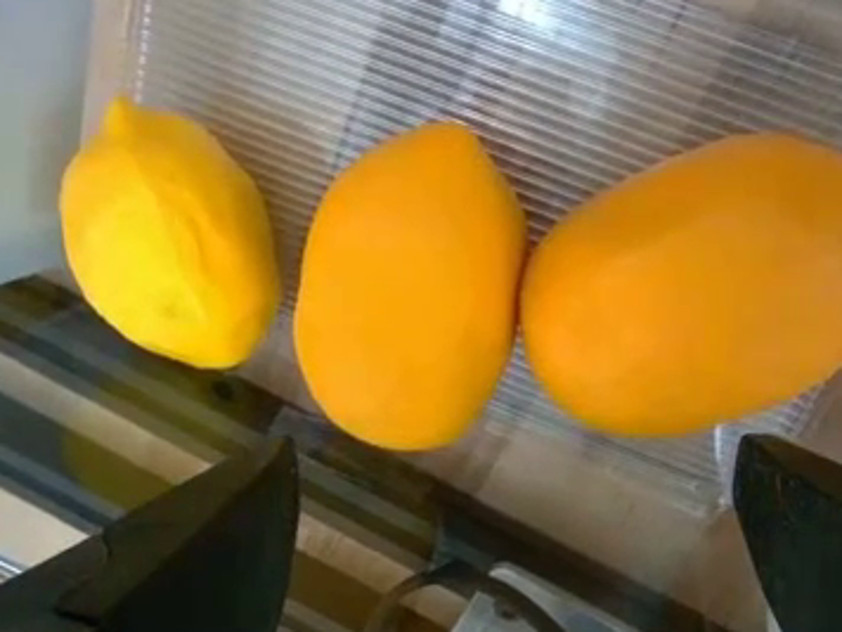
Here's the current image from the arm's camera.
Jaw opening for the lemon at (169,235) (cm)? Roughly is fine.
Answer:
Close to 6 cm.
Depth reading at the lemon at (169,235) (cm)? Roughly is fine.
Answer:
Estimated at 18 cm.
